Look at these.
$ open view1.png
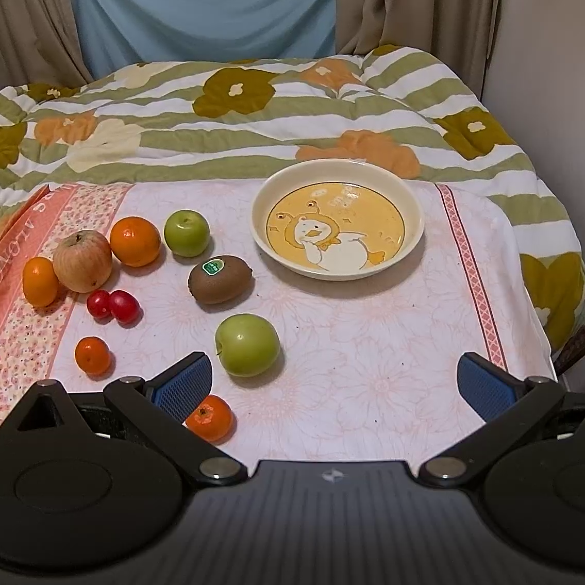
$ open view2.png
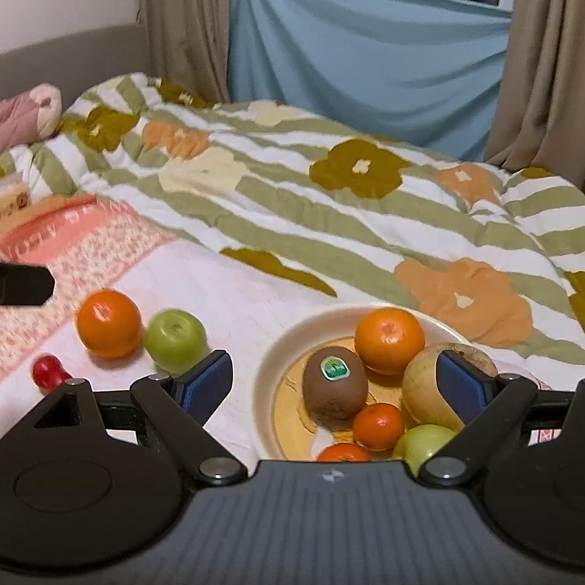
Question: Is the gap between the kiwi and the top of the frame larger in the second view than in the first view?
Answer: Yes.

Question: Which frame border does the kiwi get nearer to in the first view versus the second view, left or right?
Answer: Left.

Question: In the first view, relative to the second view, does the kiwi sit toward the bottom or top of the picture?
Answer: Top.

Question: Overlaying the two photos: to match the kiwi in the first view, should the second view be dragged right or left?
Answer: Left.

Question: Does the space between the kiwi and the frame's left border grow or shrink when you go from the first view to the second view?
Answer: Grow.

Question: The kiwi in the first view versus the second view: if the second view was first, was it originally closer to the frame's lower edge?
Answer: Yes.

